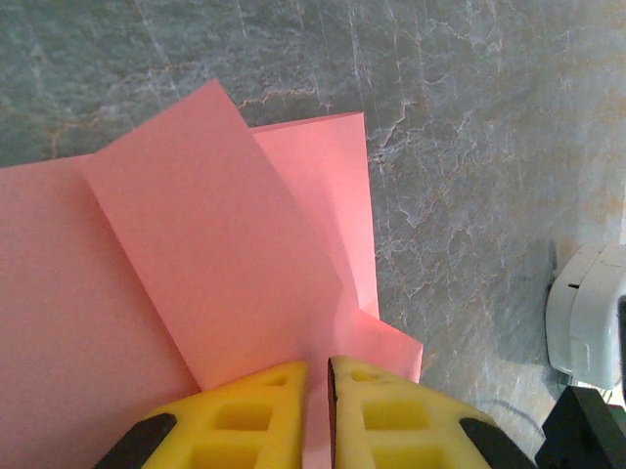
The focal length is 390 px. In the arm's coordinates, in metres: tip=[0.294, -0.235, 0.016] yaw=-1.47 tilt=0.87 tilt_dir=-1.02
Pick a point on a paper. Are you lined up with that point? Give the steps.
Paper: pixel (215, 264)
Where the gripper would land if lowered vertically: (312, 377)
Error right in the picture ≈ -0.025 m
Error up in the picture ≈ 0.032 m
Picture right, in the arm's axes = (cos(yaw), sin(yaw)) = (cos(-1.47), sin(-1.47)) = (0.101, -0.995)
Picture up, in the arm's axes = (-sin(yaw), cos(yaw)) = (0.995, 0.101)
Move = error right × picture right + error up × picture up = -0.025 × (0.101, -0.995) + 0.032 × (0.995, 0.101) = (0.029, 0.028) m
New position = tip + move = (0.294, -0.235) + (0.029, 0.028) = (0.323, -0.207) m
Length of the move = √(0.029² + 0.028²) = 0.040 m
Lined up (within 0.02 m)? 0.040 ≥ 0.02, so no
